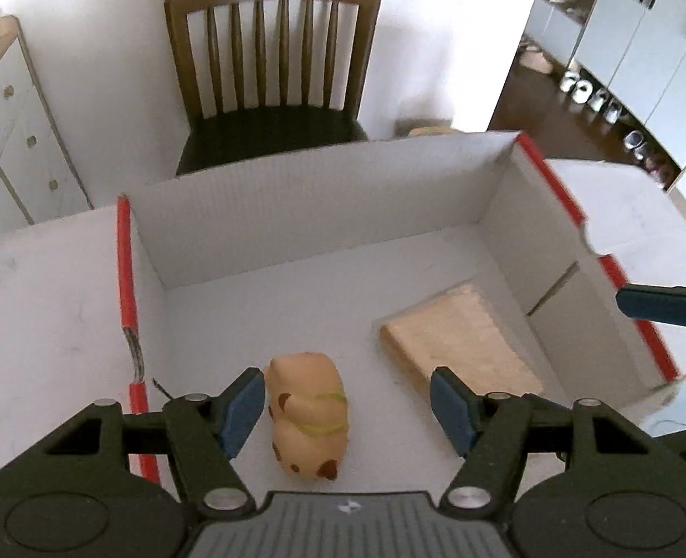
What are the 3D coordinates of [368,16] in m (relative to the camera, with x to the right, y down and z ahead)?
(0.053, -0.549, 0.748)

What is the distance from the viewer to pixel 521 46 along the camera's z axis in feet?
6.985

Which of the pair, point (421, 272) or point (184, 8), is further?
point (184, 8)

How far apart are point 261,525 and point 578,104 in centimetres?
263.0

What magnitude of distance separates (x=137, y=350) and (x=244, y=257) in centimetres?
13.3

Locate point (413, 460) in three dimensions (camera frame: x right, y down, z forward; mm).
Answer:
(45, 117, 249)

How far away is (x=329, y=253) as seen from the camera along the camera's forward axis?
0.327 metres

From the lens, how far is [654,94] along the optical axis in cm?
151.6

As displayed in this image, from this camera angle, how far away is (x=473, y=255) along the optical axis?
13.45 inches

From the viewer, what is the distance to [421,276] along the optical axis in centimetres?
32.5

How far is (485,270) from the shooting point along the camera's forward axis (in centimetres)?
33.6

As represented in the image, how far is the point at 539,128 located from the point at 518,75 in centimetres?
52.6

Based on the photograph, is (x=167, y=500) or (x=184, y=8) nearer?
(x=167, y=500)

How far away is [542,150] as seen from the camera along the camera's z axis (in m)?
1.717

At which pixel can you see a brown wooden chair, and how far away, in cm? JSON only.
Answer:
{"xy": [272, 69], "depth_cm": 88.2}

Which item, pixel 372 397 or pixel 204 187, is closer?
pixel 204 187

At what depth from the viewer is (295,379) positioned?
0.737ft

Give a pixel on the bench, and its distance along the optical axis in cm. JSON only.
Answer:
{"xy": [624, 207], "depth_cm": 41.0}

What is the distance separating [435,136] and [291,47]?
75.2 centimetres
